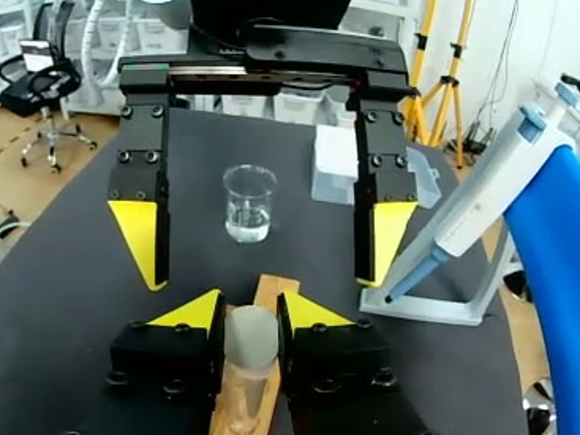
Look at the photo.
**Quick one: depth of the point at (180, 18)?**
28.3 centimetres.

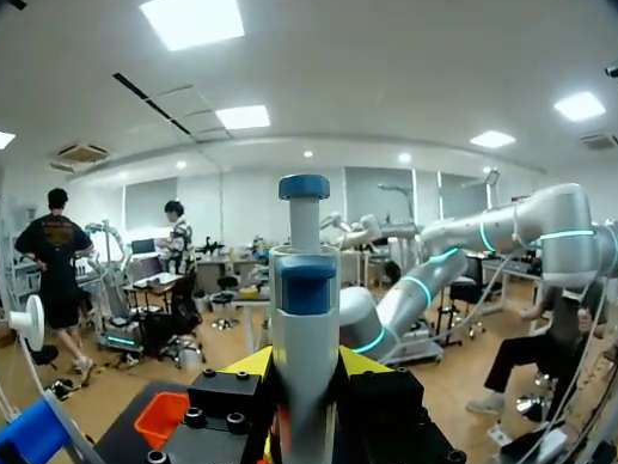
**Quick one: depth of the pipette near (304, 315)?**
8.3 centimetres.

